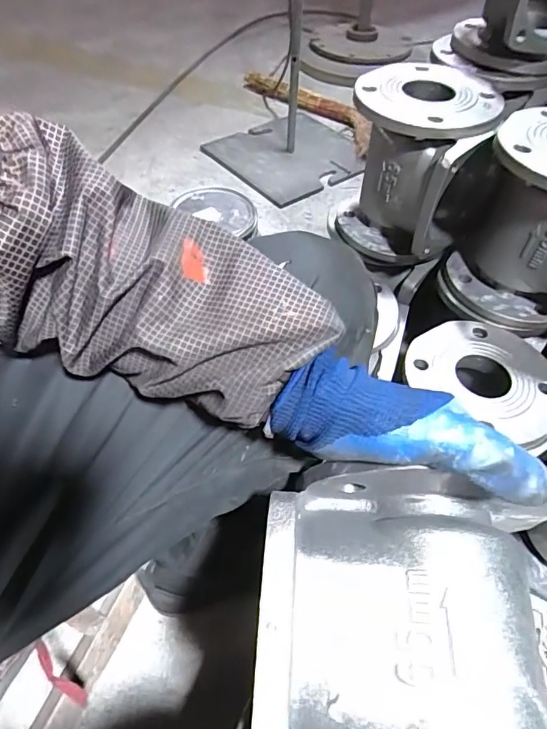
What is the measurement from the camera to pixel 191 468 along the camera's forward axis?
12.74 inches

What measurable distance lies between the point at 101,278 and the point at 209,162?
1.075 meters

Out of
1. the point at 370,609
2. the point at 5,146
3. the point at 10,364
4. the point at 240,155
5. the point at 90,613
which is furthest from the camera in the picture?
the point at 240,155

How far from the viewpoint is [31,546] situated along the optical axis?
0.282m

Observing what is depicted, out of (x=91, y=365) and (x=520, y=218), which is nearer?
(x=91, y=365)

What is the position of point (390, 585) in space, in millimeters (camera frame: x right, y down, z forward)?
(65, 123, 270)

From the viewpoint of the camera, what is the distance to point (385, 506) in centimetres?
31.5

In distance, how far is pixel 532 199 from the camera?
1.762ft

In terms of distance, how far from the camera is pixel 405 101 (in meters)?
0.574

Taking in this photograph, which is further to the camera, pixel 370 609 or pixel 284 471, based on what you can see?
pixel 284 471

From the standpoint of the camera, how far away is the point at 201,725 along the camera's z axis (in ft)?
1.707

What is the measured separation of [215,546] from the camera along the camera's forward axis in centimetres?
46.4

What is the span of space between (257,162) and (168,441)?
104.7cm

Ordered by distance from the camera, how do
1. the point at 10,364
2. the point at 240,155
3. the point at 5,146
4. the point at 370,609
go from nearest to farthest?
the point at 5,146, the point at 370,609, the point at 10,364, the point at 240,155

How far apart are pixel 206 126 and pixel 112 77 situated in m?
0.482

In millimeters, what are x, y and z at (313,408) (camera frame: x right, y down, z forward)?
(22, 24, 263)

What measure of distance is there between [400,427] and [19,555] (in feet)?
0.747

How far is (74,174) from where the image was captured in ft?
0.847

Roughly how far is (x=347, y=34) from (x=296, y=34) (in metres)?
0.598

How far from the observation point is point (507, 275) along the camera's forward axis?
0.606m

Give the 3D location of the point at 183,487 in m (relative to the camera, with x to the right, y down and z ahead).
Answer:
(-0.061, 0.083, 0.326)

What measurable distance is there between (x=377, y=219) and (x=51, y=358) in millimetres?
511

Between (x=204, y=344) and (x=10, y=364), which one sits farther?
(x=10, y=364)
